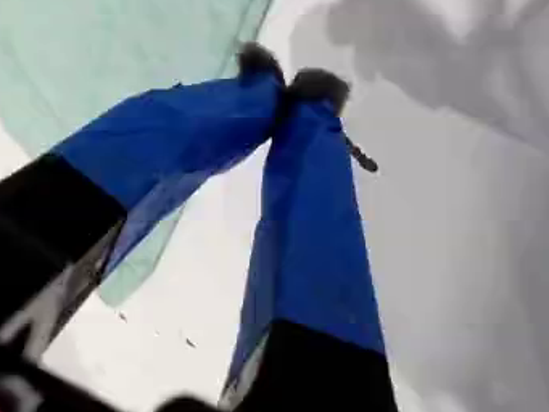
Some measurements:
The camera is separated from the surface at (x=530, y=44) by 153 millimetres.
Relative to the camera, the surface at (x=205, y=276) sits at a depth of 254 millimetres.
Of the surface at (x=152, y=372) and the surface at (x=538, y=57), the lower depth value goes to the surface at (x=538, y=57).
